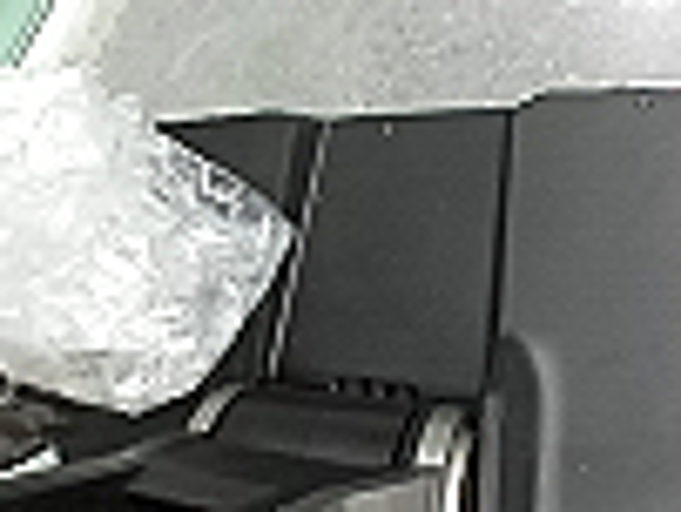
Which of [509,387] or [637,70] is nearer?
[509,387]

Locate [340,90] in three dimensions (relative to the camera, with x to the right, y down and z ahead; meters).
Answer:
(0.001, -0.231, 0.854)

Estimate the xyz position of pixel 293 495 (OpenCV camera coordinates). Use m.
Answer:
(-0.021, 0.109, 0.279)

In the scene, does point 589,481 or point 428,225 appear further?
point 428,225

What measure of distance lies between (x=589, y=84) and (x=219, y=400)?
56.9 cm

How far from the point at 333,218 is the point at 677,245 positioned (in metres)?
0.27

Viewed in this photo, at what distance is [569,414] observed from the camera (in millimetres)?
371

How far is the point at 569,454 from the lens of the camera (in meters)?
0.36

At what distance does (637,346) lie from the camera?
0.37 m

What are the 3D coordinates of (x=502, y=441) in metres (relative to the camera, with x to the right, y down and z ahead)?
(0.100, 0.115, 0.371)

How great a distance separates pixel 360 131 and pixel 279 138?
7.5cm

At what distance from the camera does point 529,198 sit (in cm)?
42.7

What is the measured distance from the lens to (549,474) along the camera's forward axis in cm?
36.1

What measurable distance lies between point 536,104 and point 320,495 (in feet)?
1.06

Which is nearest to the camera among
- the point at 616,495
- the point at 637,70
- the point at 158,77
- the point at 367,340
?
the point at 616,495

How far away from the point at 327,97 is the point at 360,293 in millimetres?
443

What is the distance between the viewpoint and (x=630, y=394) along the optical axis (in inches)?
14.42

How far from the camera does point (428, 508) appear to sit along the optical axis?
314mm

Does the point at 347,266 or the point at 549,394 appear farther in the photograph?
the point at 347,266

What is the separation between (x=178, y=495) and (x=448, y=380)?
8.34 inches

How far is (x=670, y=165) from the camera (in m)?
0.39

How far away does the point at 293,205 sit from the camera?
1.786 ft

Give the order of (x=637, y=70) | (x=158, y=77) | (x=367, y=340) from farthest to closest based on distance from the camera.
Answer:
(x=158, y=77) → (x=637, y=70) → (x=367, y=340)
